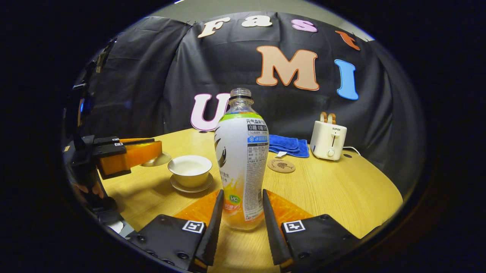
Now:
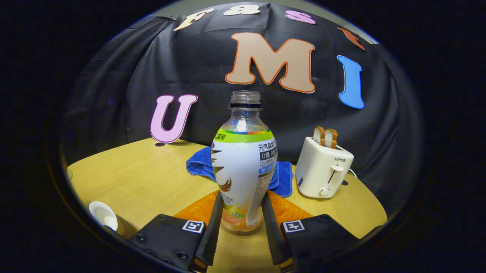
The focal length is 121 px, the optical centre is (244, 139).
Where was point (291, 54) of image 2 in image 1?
[301, 62]
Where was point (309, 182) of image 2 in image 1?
[319, 147]
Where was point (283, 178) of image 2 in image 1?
[301, 148]
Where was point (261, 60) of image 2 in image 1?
[280, 68]
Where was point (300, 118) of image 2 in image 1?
[310, 109]
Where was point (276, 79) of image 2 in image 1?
[292, 82]
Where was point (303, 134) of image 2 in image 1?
[313, 119]
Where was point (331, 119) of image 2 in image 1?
[333, 108]
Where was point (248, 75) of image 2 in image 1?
[272, 79]
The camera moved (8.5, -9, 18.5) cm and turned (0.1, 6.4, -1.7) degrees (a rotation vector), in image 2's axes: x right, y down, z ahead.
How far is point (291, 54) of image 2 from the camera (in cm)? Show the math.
Same point in image 1: (301, 62)
Lens distortion: too large to triangulate
Depth: about 35.5 cm
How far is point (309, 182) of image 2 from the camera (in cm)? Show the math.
Same point in image 1: (319, 147)
Lens distortion: too large to triangulate
Depth: about 27.0 cm
